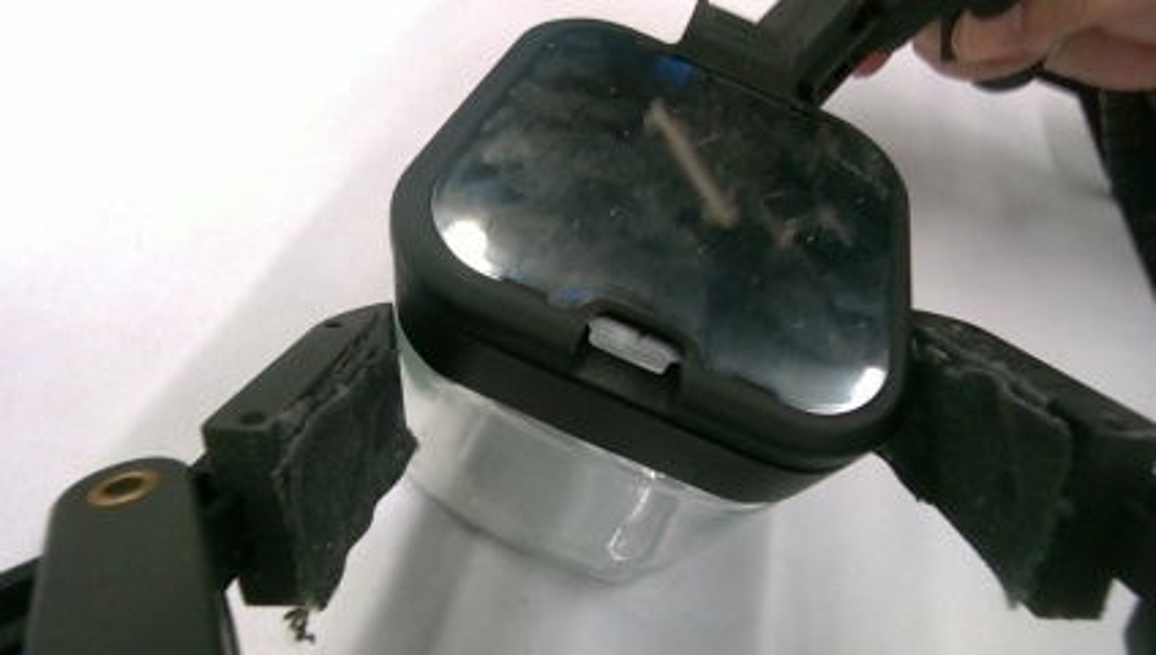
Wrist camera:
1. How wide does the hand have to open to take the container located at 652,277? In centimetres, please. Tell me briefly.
The estimated width of the container located at 652,277 is 6.6 cm.
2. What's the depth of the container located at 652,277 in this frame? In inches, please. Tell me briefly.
In this image, the depth of the container located at 652,277 is roughly 3.1 in.
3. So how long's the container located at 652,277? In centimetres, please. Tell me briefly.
The physical length of the container located at 652,277 comes to roughly 10.3 cm.
